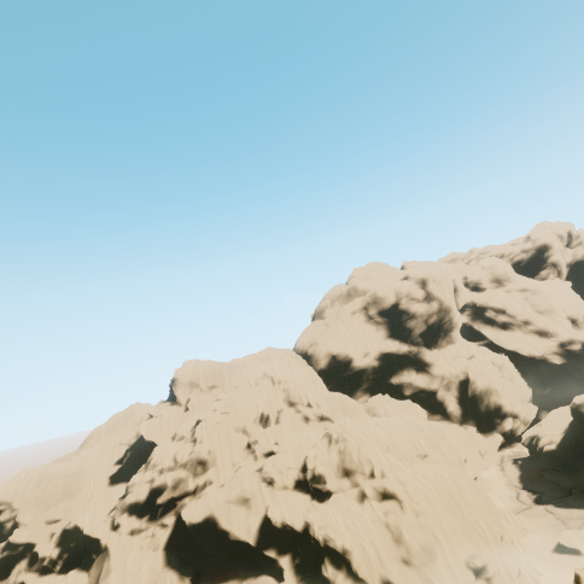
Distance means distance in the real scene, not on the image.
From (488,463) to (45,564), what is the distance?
225ft

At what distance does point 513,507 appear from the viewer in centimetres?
5505

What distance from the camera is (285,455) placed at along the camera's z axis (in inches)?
1924

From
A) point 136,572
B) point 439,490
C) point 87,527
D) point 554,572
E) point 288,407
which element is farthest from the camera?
point 288,407

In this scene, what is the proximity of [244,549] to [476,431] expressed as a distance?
52995mm

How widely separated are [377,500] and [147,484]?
102 ft

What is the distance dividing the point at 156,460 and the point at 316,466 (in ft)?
78.0

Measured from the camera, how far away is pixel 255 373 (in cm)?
7097

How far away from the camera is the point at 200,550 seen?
47.2 m

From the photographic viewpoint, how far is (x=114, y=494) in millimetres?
57677

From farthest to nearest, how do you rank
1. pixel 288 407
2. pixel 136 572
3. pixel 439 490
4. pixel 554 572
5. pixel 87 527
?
pixel 288 407 → pixel 87 527 → pixel 136 572 → pixel 554 572 → pixel 439 490

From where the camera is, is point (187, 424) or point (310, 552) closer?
point (310, 552)

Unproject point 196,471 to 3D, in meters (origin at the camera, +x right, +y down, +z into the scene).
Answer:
(-12.89, 23.86, 51.53)

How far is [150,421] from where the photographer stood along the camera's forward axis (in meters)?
63.6

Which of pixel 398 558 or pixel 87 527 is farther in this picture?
pixel 87 527

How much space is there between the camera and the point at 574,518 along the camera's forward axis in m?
49.3

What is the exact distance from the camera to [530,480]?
62.1m

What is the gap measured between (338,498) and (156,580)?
2312 centimetres

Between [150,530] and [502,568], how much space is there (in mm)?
38884

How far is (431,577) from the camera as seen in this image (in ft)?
103

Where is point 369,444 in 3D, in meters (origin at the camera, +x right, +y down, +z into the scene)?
(8.12, 16.82, 43.81)

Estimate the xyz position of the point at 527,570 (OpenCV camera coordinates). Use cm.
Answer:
(2109, 2543, 3859)
